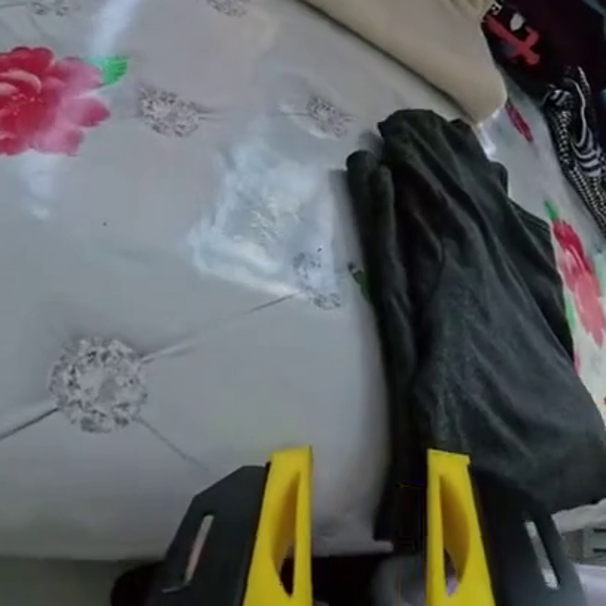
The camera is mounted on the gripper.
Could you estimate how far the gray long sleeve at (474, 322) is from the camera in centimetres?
approx. 28.3 centimeters
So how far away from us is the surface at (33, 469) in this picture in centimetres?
approx. 13.6 centimeters
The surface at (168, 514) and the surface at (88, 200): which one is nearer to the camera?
the surface at (168, 514)
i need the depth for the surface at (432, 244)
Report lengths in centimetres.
approx. 28.9 centimeters
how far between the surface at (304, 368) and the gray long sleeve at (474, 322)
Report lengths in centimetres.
approx. 13.8 centimeters
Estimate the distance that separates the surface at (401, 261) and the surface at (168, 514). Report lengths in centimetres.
approx. 21.0 centimeters
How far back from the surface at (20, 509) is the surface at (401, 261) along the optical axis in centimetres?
approx. 15.2 centimeters
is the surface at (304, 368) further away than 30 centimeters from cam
no
